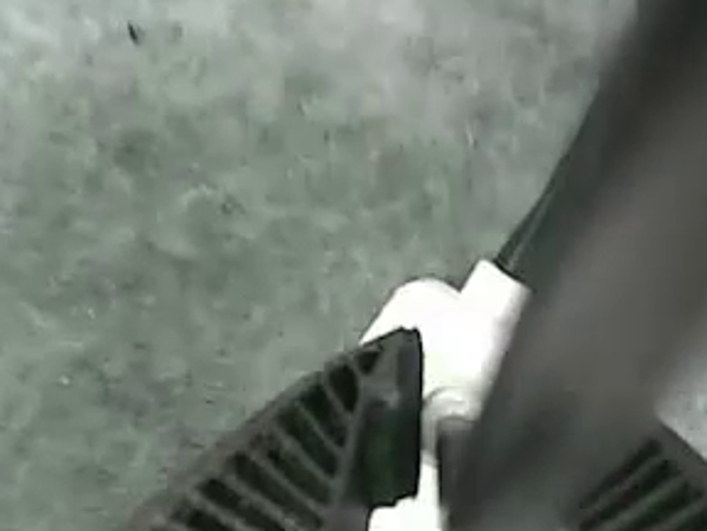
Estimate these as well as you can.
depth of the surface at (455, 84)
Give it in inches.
7.7
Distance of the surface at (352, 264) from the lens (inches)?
7.9
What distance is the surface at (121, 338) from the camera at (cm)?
20.9
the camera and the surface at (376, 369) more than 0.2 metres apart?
No.
